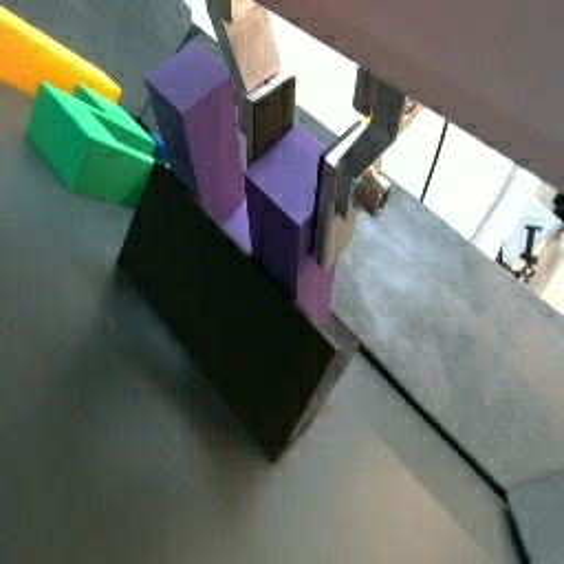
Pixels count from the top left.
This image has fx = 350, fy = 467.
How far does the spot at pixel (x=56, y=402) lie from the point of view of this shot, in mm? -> The spot at pixel (x=56, y=402) has a depth from the camera of 108 millimeters.
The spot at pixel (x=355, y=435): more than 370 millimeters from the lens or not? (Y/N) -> N.
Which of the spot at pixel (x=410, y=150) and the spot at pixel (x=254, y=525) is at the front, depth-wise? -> Measured from the camera, the closer of the spot at pixel (x=410, y=150) and the spot at pixel (x=254, y=525) is the spot at pixel (x=254, y=525).
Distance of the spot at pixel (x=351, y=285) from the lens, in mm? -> From the lens, the spot at pixel (x=351, y=285) is about 396 millimeters away.
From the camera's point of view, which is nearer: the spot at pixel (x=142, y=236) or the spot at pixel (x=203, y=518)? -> Weighing the spot at pixel (x=142, y=236) against the spot at pixel (x=203, y=518) for camera distance, the nearer is the spot at pixel (x=203, y=518).
